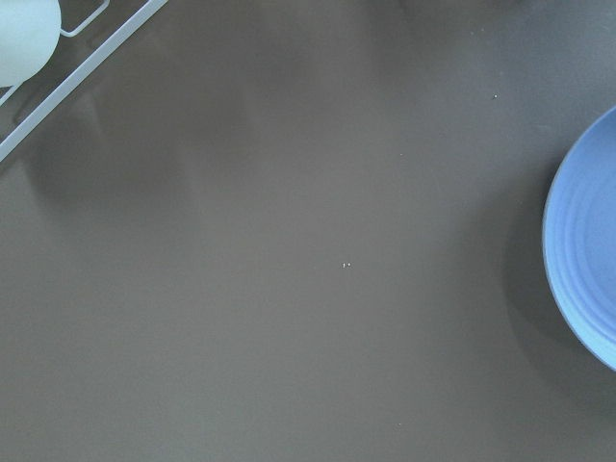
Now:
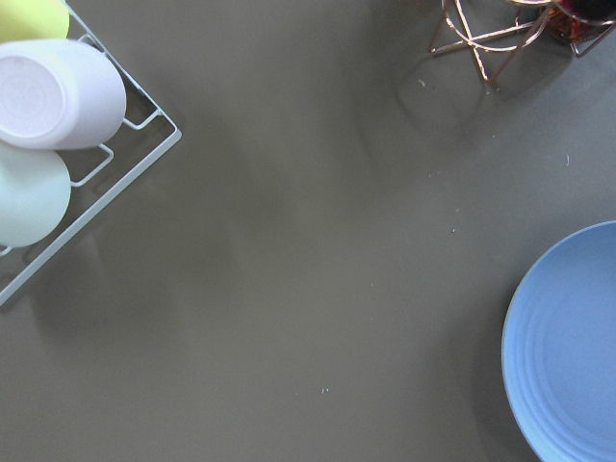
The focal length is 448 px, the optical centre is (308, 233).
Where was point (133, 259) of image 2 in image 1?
[135, 122]
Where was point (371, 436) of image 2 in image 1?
[394, 313]
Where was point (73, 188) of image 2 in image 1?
[64, 37]
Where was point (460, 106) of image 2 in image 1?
out of view
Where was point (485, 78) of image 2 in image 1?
out of view
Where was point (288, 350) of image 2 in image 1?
[308, 224]
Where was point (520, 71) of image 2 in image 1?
out of view
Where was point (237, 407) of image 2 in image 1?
[252, 282]
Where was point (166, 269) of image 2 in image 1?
[173, 134]
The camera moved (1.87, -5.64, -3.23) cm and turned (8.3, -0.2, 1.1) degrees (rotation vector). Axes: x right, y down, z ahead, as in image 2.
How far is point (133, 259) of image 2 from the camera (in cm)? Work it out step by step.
Same point in image 1: (135, 122)
Lens distortion: small
With the camera's turn undone = (135, 122) rotated by (-8.3, 0.2, -1.1) degrees = (140, 192)
Disparity in y = 192 - 259 = -67 px
Pixels from centre = 192 - 233 = -41 px
Depth = (focal length * move down - pixels from centre * move ahead) / disparity = (448 * (-5.64) - (-41) * (-3.23)) / (-67) = (-2526.72 - 132.43) / (-67) = -2659.15 / (-67) = 39.7 cm
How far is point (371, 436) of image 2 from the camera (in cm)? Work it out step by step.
Same point in image 1: (394, 313)
Lens distortion: small
With the camera's turn undone = (394, 313) rotated by (-8.3, 0.2, -1.1) degrees = (401, 381)
Disparity in y = 381 - 436 = -55 px
Pixels from centre = 381 - 233 = 148 px
Depth = (focal length * move down - pixels from centre * move ahead) / disparity = (448 * (-5.64) - 148 * (-3.23)) / (-55) = (-2526.72 - (-478.04)) / (-55) = -2048.68 / (-55) = 37.2 cm
